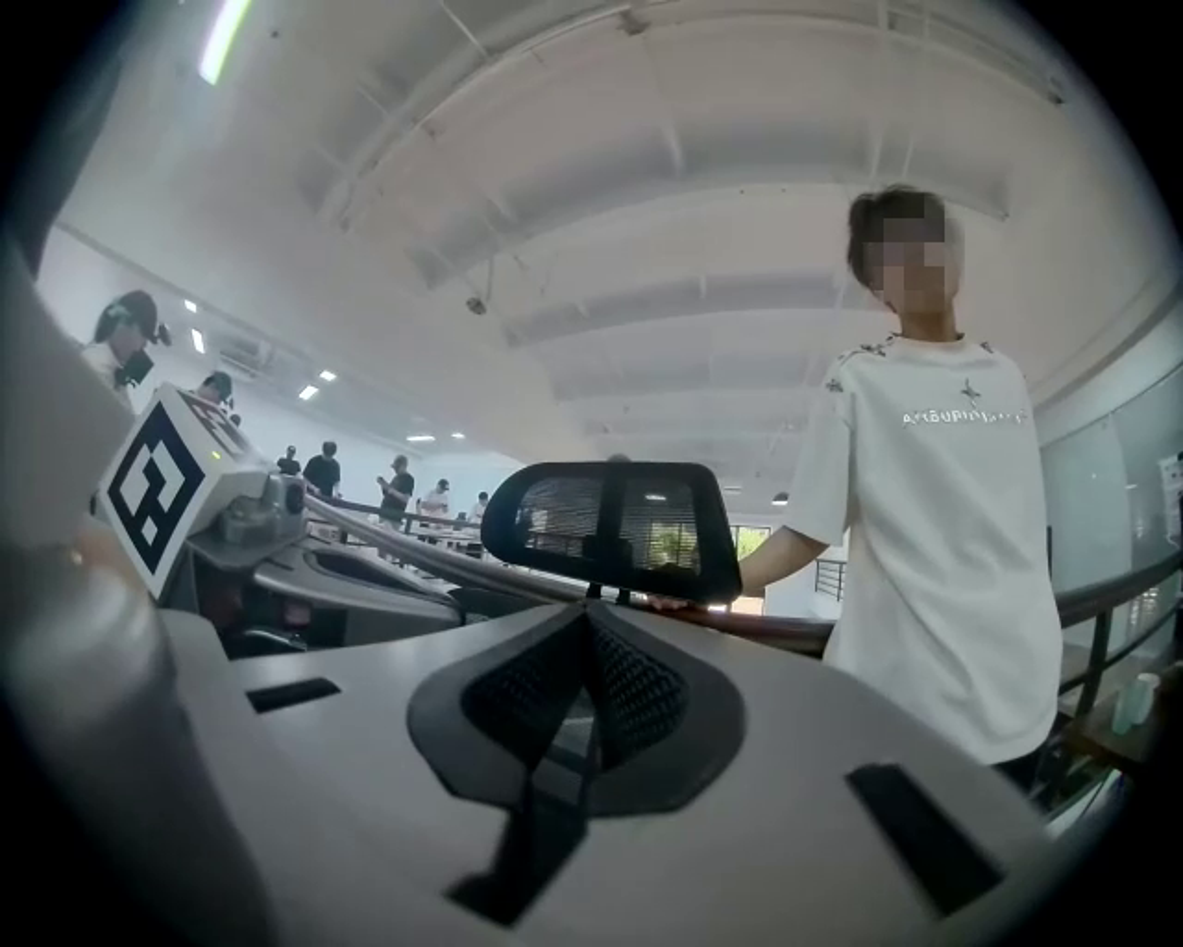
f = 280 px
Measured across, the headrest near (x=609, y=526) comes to 0.182 metres.
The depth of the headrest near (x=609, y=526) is 0.391 metres.
